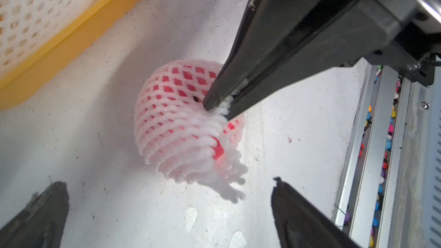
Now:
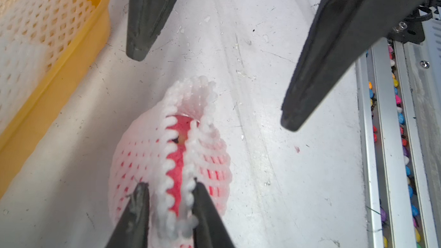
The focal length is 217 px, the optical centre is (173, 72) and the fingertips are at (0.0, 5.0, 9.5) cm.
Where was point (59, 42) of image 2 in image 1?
out of view
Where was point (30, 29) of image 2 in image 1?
out of view
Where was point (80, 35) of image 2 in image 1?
out of view
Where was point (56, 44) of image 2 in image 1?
out of view
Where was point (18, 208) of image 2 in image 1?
[42, 111]
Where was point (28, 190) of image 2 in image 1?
[53, 99]
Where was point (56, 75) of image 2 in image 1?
[104, 6]
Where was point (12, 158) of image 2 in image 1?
[51, 63]
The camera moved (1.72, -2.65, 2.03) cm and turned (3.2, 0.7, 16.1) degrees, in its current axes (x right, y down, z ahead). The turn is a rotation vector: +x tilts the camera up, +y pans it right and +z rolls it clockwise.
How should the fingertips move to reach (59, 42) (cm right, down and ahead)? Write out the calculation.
In image 1: out of view, so can't triangulate
Depth: about 19.2 cm
Right of the camera: about -10.1 cm
Down from the camera: about -2.5 cm
Offset = (right, down, depth) - fingertips = (-10.1, -2.5, 19.2) - (0.0, 5.0, 9.5) = (-10.1, -7.5, 9.7) cm
Would the fingertips close on that exact spot? no
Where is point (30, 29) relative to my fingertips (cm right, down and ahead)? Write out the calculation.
In image 1: out of view, so can't triangulate
Depth: about 18.4 cm
Right of the camera: about -12.2 cm
Down from the camera: about -3.4 cm
Offset = (right, down, depth) - fingertips = (-12.2, -3.4, 18.4) - (0.0, 5.0, 9.5) = (-12.2, -8.4, 8.9) cm
Would the fingertips close on that exact spot? no
